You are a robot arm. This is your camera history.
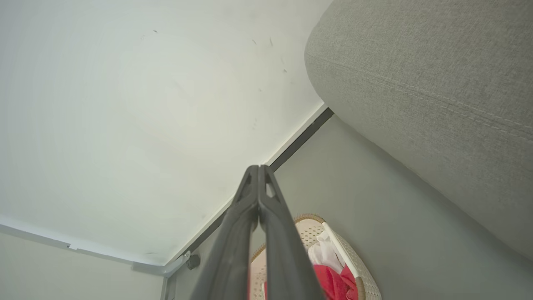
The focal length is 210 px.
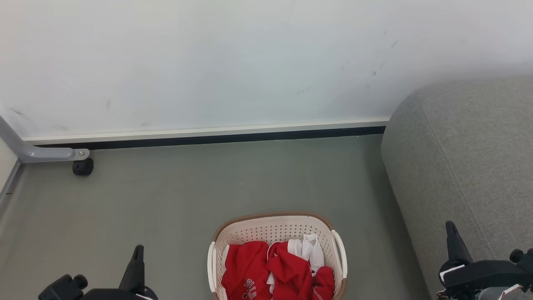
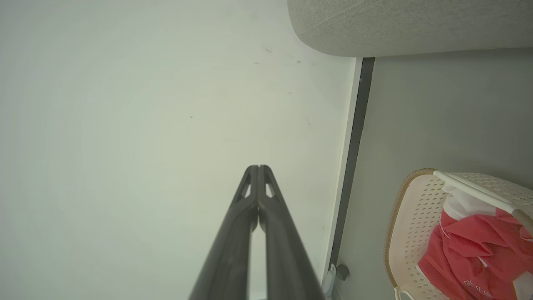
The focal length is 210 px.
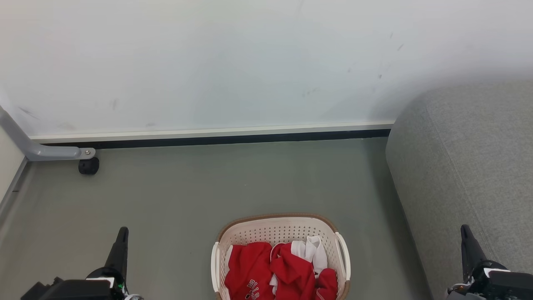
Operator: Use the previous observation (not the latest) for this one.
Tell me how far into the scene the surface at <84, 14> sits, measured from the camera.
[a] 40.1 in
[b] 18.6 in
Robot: b
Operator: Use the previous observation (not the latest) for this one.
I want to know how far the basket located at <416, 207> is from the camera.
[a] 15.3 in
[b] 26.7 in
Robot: a
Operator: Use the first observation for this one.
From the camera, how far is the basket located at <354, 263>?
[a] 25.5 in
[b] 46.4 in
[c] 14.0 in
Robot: c
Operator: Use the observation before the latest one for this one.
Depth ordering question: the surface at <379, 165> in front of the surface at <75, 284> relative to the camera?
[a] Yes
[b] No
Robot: a
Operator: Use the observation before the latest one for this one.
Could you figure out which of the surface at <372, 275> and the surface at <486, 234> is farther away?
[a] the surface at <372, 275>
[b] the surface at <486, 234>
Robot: a
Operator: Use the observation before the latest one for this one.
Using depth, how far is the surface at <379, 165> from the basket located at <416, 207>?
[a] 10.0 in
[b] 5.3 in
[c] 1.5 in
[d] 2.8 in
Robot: a
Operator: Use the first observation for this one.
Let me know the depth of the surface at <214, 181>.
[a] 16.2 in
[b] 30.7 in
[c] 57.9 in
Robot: b
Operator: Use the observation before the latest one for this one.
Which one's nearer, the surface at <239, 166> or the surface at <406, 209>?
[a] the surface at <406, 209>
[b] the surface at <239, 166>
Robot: a
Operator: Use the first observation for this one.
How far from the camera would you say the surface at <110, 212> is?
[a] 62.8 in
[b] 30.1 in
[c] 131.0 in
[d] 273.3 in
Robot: b
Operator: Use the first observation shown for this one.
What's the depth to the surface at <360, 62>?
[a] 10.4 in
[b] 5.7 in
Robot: a
